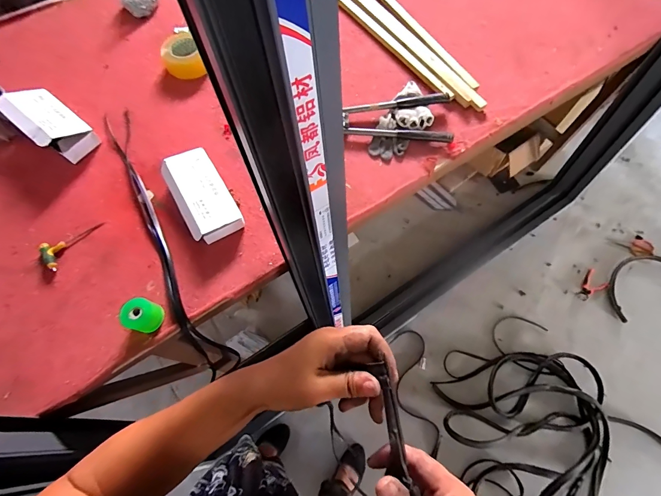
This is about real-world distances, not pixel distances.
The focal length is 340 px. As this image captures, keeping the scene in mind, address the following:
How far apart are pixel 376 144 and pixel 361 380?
0.679 meters

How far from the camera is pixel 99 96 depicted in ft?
3.092

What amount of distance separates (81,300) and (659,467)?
203.5cm

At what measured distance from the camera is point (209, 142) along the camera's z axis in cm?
94.5

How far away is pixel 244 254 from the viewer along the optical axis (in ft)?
2.440

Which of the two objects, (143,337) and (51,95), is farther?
(51,95)

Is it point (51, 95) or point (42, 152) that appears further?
point (51, 95)

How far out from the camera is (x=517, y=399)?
138.2cm

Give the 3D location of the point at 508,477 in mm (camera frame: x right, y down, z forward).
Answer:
(653, 844, 1252)

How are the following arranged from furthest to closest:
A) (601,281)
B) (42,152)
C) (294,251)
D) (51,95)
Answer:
(601,281), (51,95), (42,152), (294,251)

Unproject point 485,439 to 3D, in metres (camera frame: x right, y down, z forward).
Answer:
(0.577, 0.715, 1.269)

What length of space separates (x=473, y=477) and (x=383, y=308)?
2.208ft

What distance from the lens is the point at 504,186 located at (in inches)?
69.54

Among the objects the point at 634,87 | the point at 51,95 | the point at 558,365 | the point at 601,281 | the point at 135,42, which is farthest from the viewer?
the point at 601,281

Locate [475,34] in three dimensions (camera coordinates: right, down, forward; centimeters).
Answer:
(43.5, -64.2, 102.5)

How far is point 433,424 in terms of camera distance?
132.8 cm

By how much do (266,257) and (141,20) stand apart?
3.246ft

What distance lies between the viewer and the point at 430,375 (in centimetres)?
138.7

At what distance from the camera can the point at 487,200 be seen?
178.3 cm

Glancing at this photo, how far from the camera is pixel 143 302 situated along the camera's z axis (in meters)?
0.656

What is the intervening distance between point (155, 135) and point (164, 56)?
0.246 m

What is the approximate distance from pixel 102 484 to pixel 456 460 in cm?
128.9

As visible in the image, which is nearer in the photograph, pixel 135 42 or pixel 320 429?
pixel 135 42
